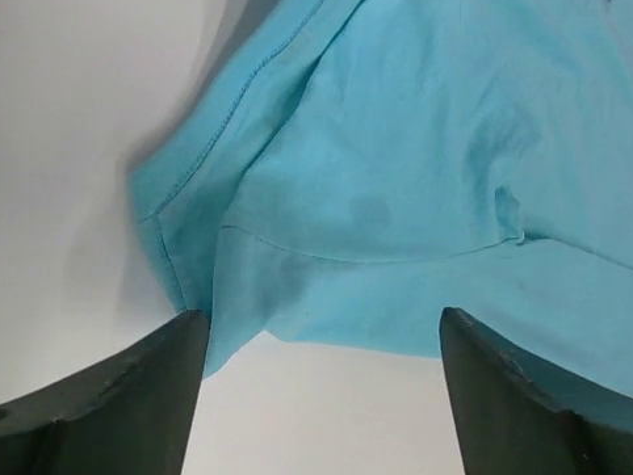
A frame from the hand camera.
Is the surface at (243, 43) or is the surface at (399, 433) the farther one from the camera? Answer: surface at (399, 433)
How far does the surface at (163, 303) lie from the point of view of this shot in centimetres? Answer: 21.5
Compare the surface at (486, 352) with the surface at (292, 28): which one is closer to the camera? Answer: surface at (486, 352)
How big is the depth gap between the surface at (439, 169) and the surface at (230, 200) in centimetres? Answer: 7.1
How much is the distance from the surface at (486, 352) to the surface at (439, 169) in centimetres? Answer: 19.1
